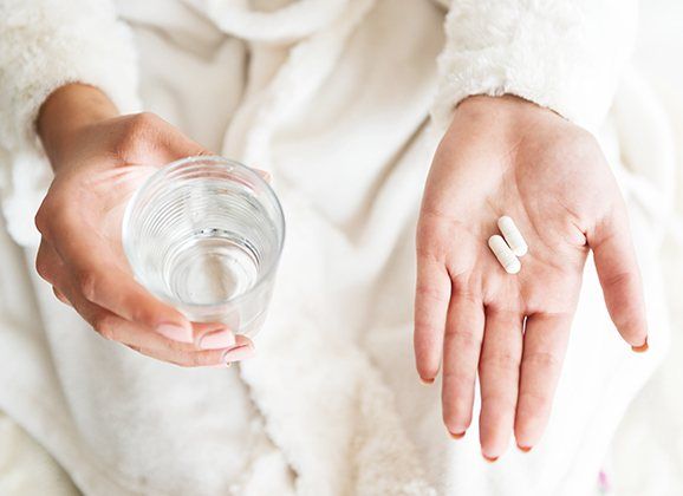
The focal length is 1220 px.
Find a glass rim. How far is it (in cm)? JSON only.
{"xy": [177, 167], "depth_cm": 53.9}
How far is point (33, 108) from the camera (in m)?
0.657
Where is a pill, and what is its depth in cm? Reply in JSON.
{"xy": [512, 235], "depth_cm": 62.3}
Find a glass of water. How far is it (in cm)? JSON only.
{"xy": [206, 240], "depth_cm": 59.2}
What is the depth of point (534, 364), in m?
0.605
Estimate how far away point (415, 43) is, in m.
0.714
